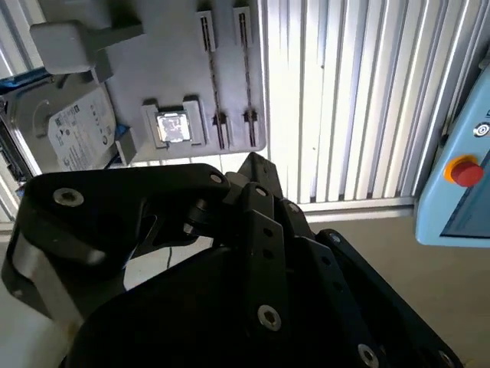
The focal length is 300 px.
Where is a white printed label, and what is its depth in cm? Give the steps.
Pixel: (80, 130)
Edge pixels: (72, 104), (96, 163)
Span in the image = sqrt((96 - 72)^2 + (163 - 104)^2) = 64 px
Real span ≈ 6.0 cm
Distance from the camera = focal length * real span / span in the image = 300 * 6.0 / 64 = 28.1 cm
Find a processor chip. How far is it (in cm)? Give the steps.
Pixel: (174, 130)
Edge pixels: (157, 128), (189, 125)
Span in the image = sqrt((189 - 157)^2 + (128 - 125)^2) = 32 px
Real span ≈ 3.6 cm
Distance from the camera = focal length * real span / span in the image = 300 * 3.6 / 32 = 33.8 cm
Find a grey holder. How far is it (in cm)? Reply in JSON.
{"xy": [70, 49], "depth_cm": 18.6}
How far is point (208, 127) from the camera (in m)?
0.356
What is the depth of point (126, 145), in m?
0.347
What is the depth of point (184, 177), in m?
0.103
